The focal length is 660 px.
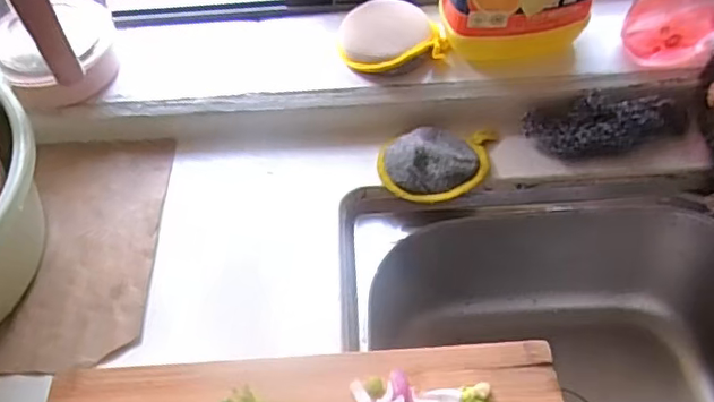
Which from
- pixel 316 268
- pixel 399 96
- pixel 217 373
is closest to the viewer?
pixel 217 373

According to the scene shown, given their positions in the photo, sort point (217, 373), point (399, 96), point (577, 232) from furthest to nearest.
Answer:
1. point (577, 232)
2. point (399, 96)
3. point (217, 373)

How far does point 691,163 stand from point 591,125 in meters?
0.112

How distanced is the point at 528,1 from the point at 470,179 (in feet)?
0.561

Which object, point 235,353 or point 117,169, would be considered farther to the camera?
point 117,169

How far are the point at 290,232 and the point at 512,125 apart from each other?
24.9 centimetres

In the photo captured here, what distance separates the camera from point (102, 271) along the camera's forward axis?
59.9 cm

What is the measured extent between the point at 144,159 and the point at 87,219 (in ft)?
0.294

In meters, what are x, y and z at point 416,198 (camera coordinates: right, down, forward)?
(0.059, -0.002, 0.650)

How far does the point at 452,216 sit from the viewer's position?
2.195 ft

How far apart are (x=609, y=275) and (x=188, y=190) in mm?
505

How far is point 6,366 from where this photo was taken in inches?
21.47

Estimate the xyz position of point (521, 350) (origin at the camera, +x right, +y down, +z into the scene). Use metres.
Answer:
(0.130, 0.118, 0.522)

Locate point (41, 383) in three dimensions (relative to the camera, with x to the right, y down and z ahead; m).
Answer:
(-0.259, 0.149, 0.534)

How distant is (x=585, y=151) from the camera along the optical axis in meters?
0.650

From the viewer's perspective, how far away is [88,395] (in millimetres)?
509

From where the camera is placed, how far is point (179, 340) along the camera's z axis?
1.837 ft

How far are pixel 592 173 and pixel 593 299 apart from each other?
0.701 feet

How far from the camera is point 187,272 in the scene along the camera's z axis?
0.599 meters

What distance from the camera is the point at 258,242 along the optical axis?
0.623 metres

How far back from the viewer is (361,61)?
26.37 inches

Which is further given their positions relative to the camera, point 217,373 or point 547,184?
point 547,184

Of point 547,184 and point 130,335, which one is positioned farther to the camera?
point 547,184
